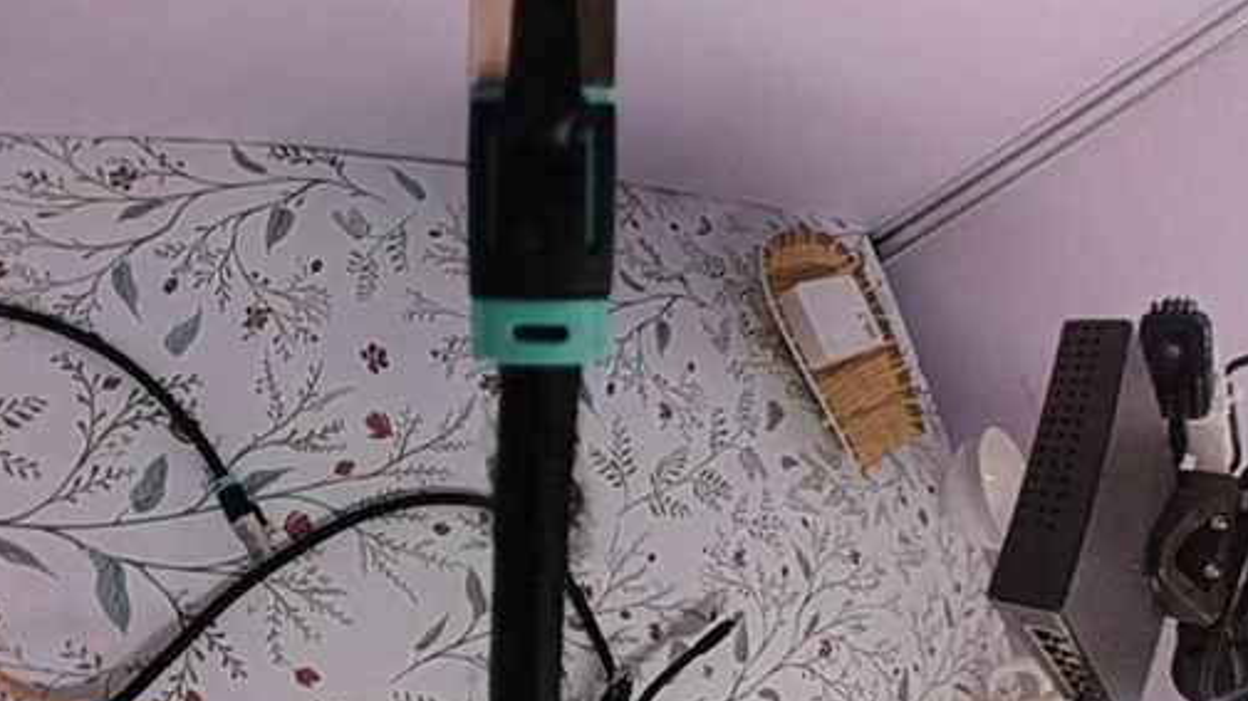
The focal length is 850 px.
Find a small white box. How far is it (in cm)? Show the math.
Location: (825, 313)
Opposite edges: (809, 282), (848, 359)
Size in the image = √((848 − 809)² + (359 − 282)²) = 86 px
Real size ≈ 7.2 cm
Distance from the camera = focal length × real size / size in the image = 850 × 7.2 / 86 = 71.2 cm
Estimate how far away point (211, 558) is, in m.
0.37
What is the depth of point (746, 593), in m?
0.55
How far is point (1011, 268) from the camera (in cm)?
78.1
